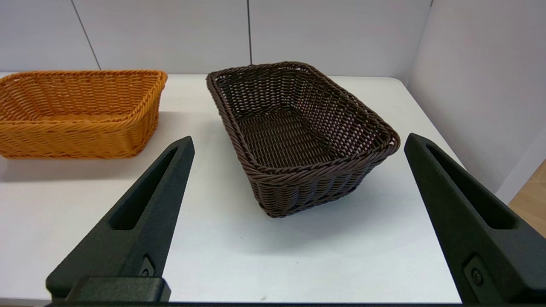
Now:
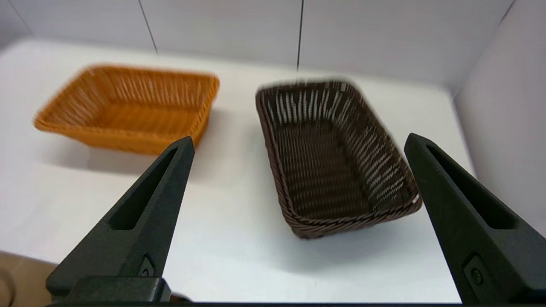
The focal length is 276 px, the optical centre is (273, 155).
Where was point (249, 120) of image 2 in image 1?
[203, 119]
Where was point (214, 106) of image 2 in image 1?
[163, 106]
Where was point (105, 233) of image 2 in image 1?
on the gripper
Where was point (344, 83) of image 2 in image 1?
[298, 65]
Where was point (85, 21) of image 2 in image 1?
[15, 41]
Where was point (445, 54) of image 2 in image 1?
[389, 42]
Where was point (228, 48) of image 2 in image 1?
[178, 57]
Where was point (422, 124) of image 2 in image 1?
[382, 104]
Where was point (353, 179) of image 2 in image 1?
[322, 153]
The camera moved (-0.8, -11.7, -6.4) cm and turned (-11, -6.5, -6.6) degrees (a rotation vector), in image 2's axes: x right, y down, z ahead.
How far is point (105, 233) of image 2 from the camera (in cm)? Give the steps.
Same point in image 1: it moves with the camera, so can't triangulate
Depth ~ 7.5 cm
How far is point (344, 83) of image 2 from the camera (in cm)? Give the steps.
Same point in image 1: (298, 65)
Lens distortion: small
Without the rotation = (298, 65) rotated by (11, 6.5, 6.6) degrees = (348, 5)
Parallax in y = 5 - 83 = -78 px
Pixels from centre = 5 - 155 = -150 px
Depth = (focal length * move down - pixels from centre * move ahead) / parallax = (276 * (-11.7) - (-150) * (-6.4)) / (-78) = (-3229.2 - 960) / (-78) = -4189.2 / (-78) = 53.7 cm
